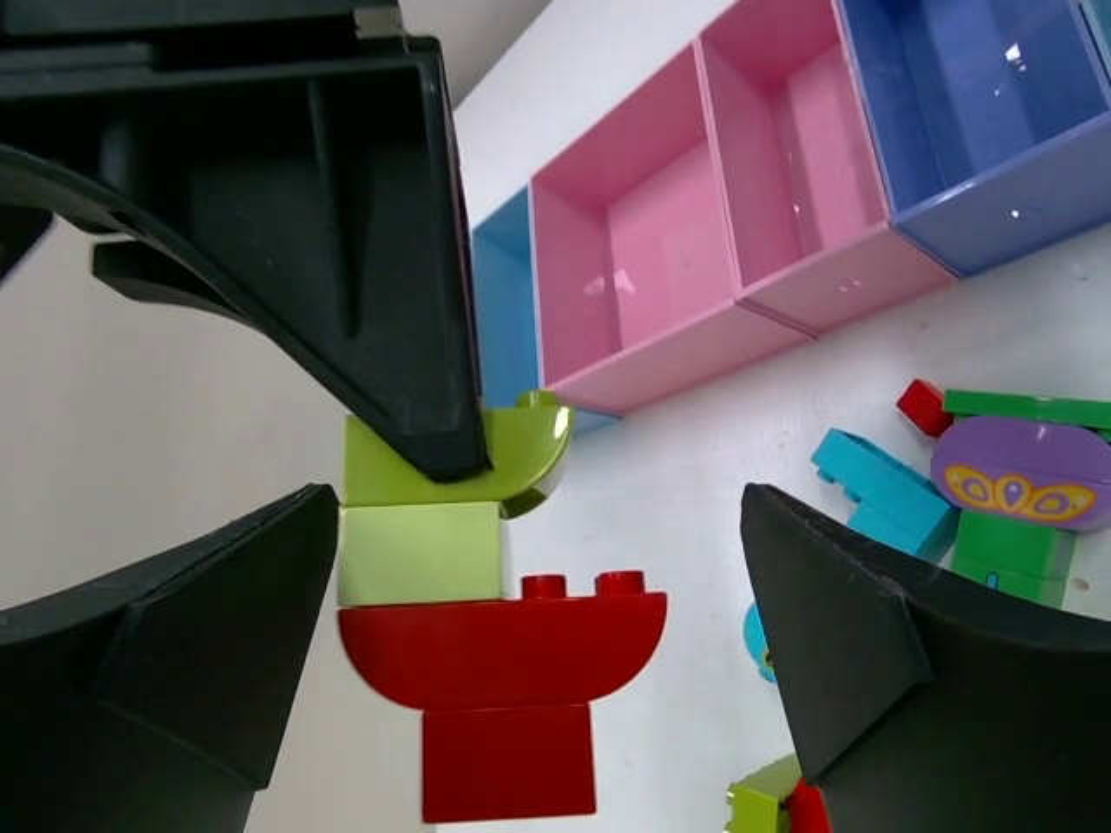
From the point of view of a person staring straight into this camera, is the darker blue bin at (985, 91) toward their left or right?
left

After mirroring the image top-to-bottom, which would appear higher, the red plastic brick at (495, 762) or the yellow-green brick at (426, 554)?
the red plastic brick

